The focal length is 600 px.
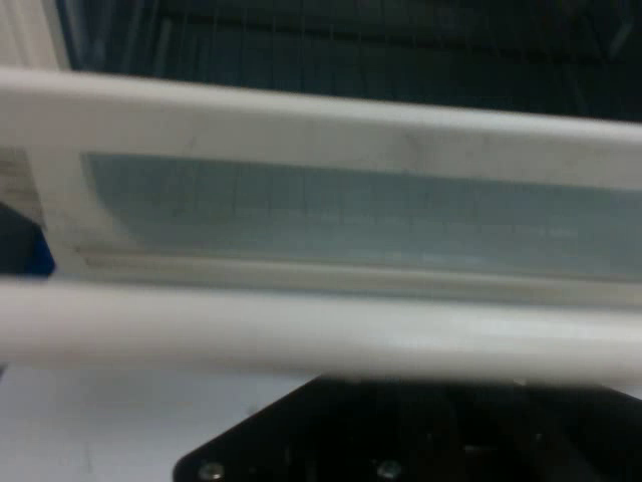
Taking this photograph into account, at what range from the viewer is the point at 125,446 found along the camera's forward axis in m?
0.35

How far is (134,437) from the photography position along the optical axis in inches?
13.84

